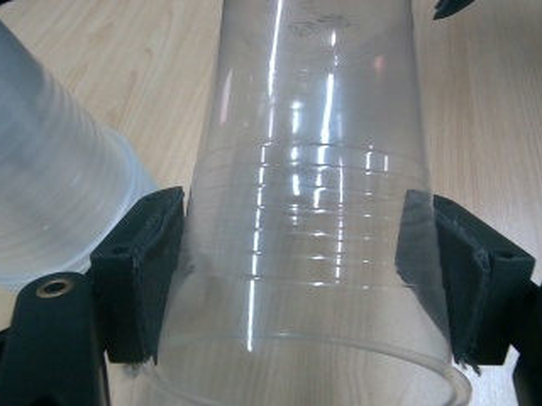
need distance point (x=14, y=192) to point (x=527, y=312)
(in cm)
12.8 cm.
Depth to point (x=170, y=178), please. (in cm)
25.1 cm.
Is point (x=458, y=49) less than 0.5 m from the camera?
Yes.
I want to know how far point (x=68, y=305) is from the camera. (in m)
0.063 m.
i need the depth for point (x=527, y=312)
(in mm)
71 mm.
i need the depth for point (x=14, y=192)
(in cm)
10.2 cm.
